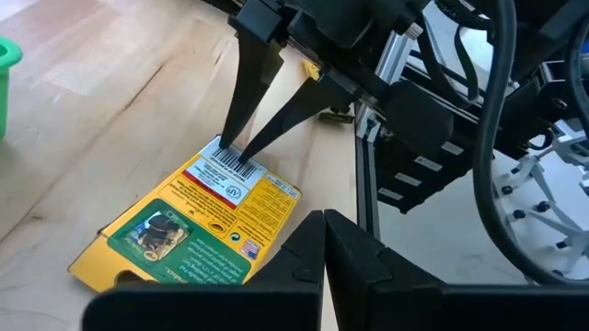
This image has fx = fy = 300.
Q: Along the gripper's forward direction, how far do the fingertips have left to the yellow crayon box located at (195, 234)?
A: 0.045 metres
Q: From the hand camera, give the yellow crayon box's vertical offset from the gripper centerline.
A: down by 0.036 metres
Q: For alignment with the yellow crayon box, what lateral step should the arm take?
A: left by 0.066 metres
